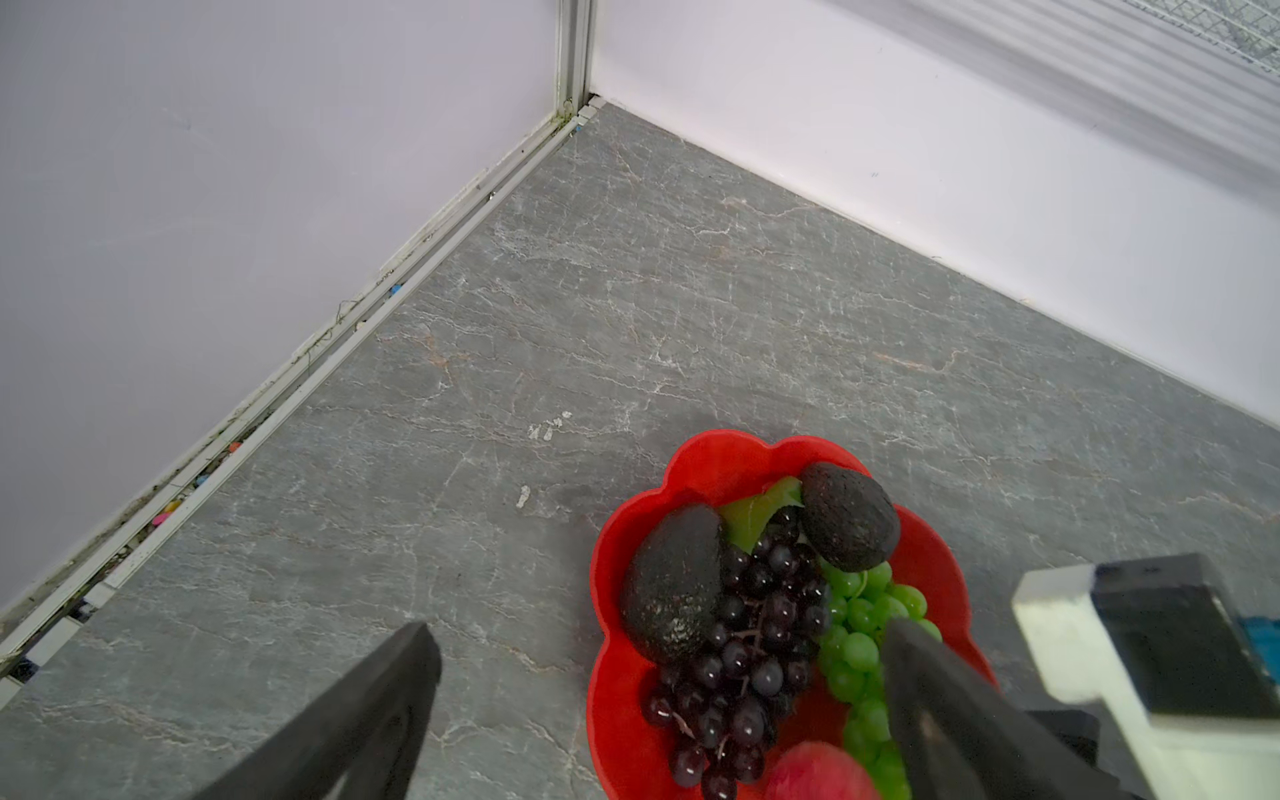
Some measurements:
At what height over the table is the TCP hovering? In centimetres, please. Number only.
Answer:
21.3
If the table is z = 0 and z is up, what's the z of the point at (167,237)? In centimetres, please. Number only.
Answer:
8.3
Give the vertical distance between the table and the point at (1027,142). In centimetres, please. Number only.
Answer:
12.8
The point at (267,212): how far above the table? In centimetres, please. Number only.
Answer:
6.3
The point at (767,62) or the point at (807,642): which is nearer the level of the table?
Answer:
point at (807,642)
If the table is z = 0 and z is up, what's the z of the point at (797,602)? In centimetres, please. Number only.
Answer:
5.5
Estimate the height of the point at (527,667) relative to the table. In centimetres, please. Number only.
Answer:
0.0
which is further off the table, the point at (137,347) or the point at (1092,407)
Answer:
point at (137,347)
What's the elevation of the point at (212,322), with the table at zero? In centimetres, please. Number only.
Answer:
2.4
